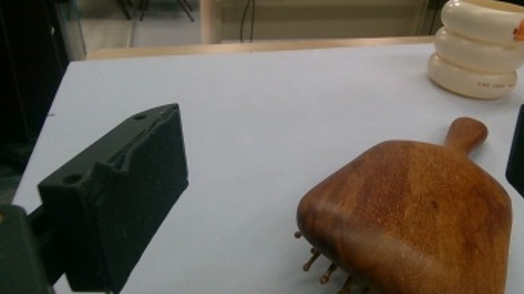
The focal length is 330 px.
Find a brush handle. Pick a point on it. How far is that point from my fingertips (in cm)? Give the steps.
Where the fingertips would meet: at (340, 116), depth ≈ 11.2 cm
Brush handle: at (468, 129), depth ≈ 27.0 cm
Forward = object depth - fingertip depth = 27.0 - 11.2 = 15.8 cm
Right of the fingertips ≈ 11.8 cm
Down from the fingertips ≈ 1.3 cm
Straight-line distance = √(forward² + right² + down²) = √(15.8² + 11.8² + 1.3²) = 19.8 cm
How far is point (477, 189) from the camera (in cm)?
16.5
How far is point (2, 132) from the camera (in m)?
1.04
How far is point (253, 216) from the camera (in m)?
0.19
